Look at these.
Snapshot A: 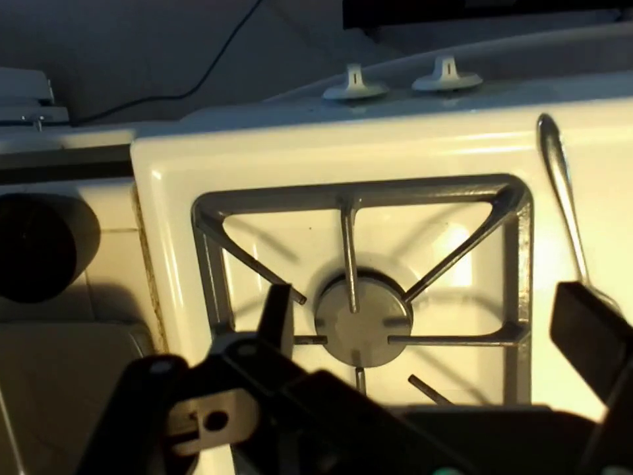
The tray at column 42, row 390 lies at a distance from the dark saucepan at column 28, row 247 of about 14.4 cm.
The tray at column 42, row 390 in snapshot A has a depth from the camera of 47.0 cm.
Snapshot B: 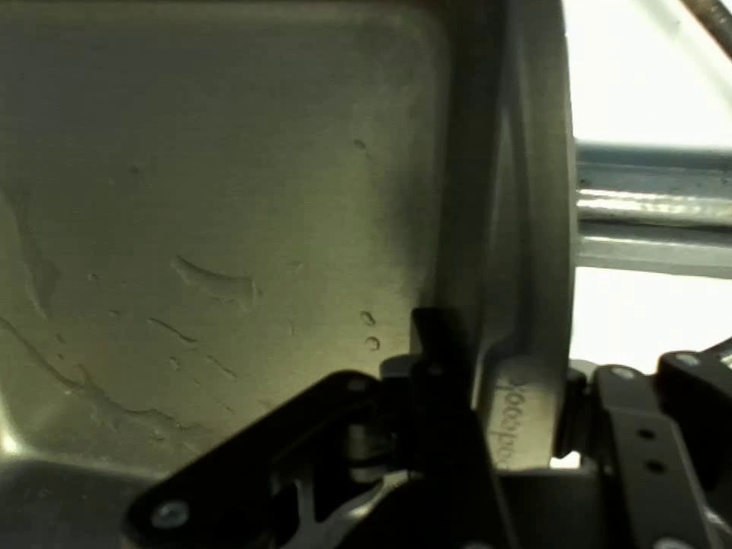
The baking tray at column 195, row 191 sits 16.9 cm from the camera.
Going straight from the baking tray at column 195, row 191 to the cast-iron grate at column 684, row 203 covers 17.0 cm.
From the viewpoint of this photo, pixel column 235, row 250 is 17.5 cm away.
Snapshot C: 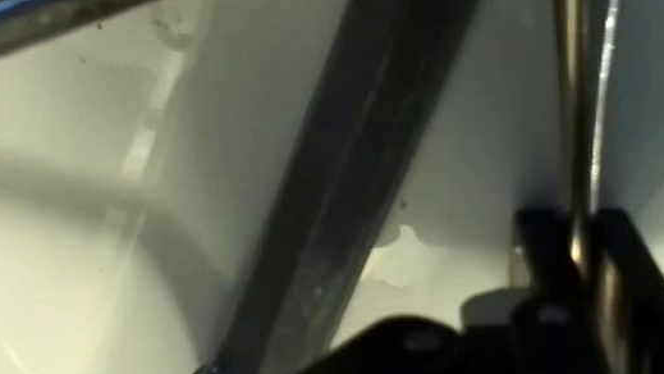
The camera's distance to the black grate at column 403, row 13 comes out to 15.4 cm.
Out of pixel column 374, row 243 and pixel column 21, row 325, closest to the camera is pixel column 374, row 243.
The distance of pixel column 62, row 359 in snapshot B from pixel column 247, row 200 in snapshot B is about 10.6 cm.
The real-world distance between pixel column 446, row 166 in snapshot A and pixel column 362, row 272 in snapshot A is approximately 11.2 cm.
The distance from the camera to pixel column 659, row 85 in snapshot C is 16.0 cm.
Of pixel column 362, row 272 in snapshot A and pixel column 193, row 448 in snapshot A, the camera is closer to pixel column 193, row 448 in snapshot A.
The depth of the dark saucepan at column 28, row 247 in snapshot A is 42.7 cm.
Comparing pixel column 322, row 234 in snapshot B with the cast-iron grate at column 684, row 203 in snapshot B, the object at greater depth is the cast-iron grate at column 684, row 203 in snapshot B.
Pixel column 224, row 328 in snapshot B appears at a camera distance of 18.9 cm.
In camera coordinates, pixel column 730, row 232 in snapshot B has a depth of 20.7 cm.
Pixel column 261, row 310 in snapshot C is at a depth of 17.3 cm.
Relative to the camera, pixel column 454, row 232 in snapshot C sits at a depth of 17.0 cm.
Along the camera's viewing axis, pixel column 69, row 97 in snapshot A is 139.6 cm out.
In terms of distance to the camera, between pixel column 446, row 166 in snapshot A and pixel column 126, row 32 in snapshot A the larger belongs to pixel column 126, row 32 in snapshot A.
